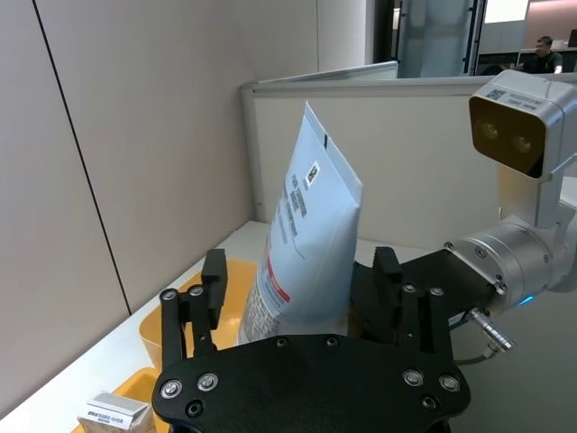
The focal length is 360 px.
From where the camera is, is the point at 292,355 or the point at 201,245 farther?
the point at 201,245

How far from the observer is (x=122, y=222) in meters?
0.568

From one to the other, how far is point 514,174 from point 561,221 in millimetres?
60

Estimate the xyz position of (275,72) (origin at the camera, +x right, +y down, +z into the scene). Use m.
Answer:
(-0.034, -0.414, 1.009)

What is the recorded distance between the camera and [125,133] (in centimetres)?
55.8

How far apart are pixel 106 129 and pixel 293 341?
508 mm

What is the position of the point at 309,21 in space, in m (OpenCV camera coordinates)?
(0.074, -0.656, 1.176)

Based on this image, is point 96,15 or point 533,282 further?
point 96,15

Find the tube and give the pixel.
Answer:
[311, 234]

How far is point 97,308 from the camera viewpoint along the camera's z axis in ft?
1.824

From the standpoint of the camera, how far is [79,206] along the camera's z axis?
1.613ft

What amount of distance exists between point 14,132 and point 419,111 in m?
0.665

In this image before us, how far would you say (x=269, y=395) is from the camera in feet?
0.363

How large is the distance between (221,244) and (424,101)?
1.827 feet

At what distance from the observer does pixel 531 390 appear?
2.607ft

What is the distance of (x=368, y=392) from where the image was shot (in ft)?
0.371

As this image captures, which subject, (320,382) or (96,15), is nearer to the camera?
(320,382)

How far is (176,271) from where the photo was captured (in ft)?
2.429
